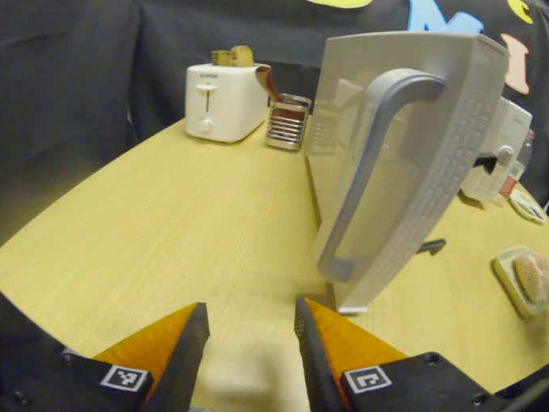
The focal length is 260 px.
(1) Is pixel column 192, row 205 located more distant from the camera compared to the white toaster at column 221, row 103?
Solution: No.
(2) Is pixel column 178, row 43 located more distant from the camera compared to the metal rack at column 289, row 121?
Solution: Yes.
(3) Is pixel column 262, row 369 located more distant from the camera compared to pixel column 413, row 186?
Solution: Yes.
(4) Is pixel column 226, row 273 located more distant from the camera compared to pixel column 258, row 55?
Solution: No.
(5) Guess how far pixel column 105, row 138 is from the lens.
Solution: Approx. 680 mm.
